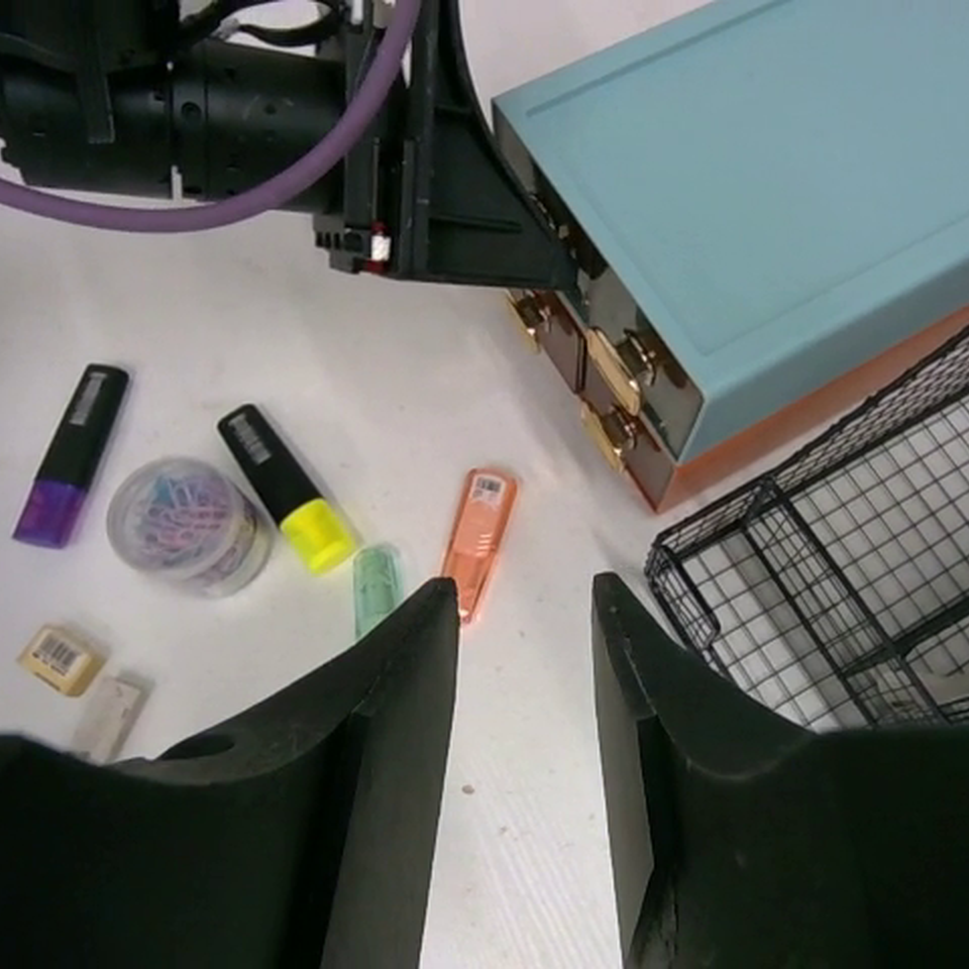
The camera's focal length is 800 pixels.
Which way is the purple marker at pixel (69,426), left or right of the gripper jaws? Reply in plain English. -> Looks like left.
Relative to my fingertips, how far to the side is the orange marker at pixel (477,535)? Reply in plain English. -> My estimate is 1.3in left.
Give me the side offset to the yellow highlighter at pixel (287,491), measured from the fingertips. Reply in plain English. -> 5.2in left, roughly.
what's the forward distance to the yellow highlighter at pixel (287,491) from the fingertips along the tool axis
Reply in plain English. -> 7.2in from the fingertips.
